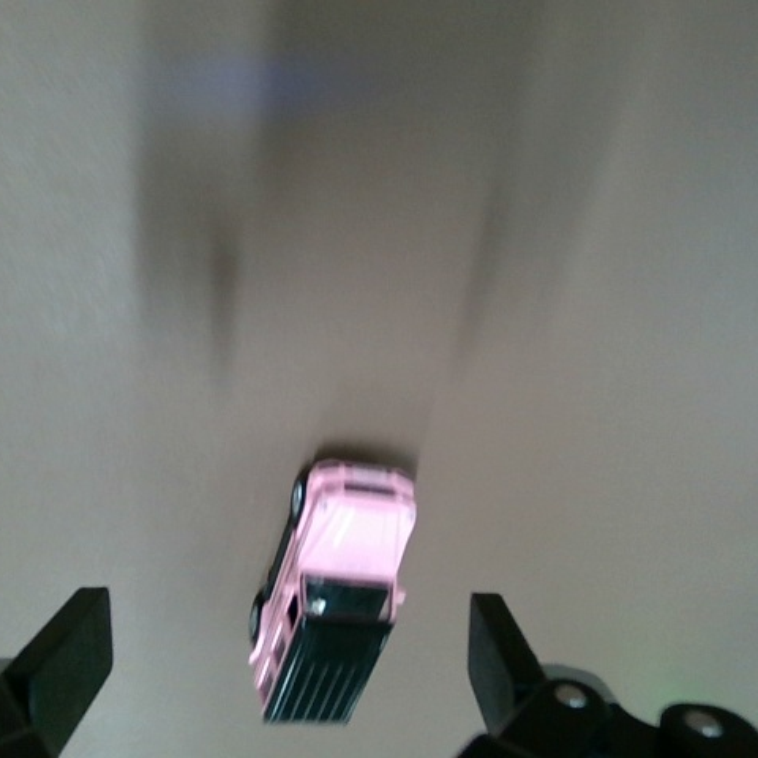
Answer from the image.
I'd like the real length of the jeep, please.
12.8 cm.
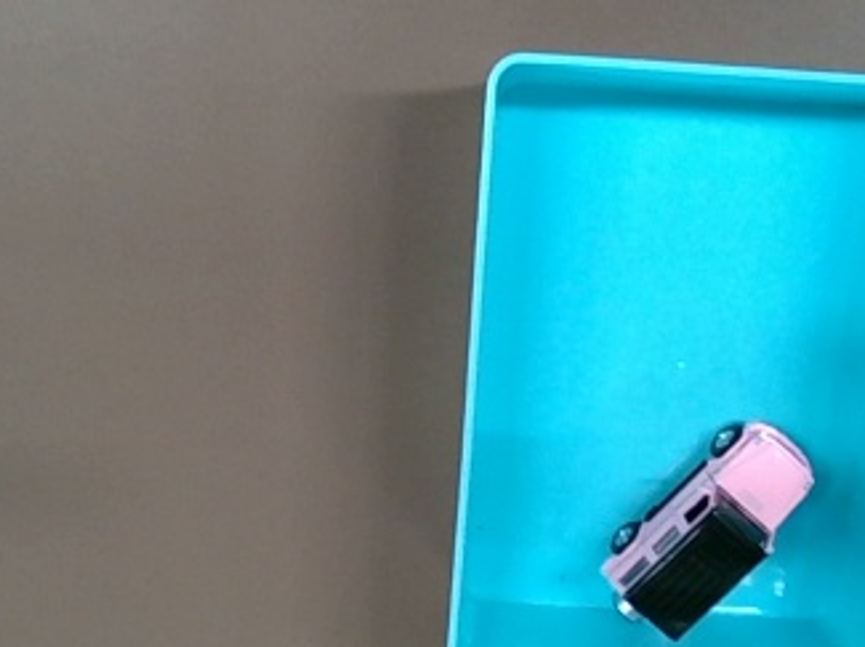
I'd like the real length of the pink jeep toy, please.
12.7 cm.
